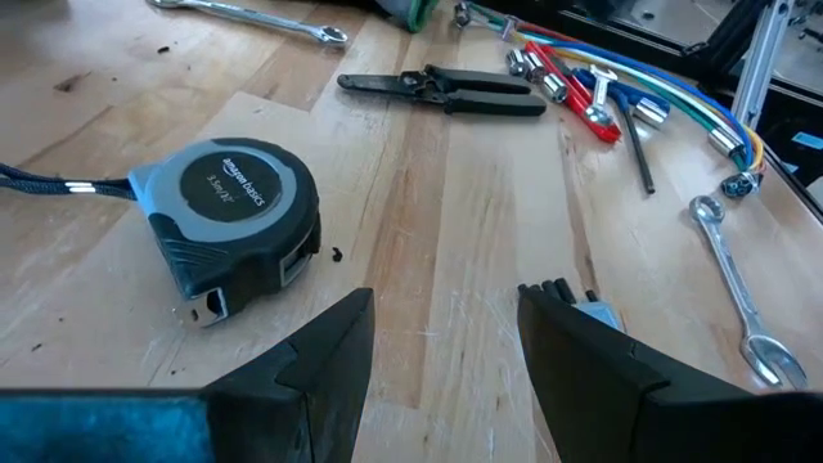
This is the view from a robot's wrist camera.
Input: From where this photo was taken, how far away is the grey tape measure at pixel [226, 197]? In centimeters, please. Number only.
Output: 14.5
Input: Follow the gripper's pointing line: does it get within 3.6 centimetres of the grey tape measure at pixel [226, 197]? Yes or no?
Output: no
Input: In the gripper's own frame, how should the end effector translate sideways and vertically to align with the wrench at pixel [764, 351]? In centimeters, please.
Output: right by 16.8; down by 7.2
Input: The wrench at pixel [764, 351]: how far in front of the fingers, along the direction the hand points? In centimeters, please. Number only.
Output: 8.1
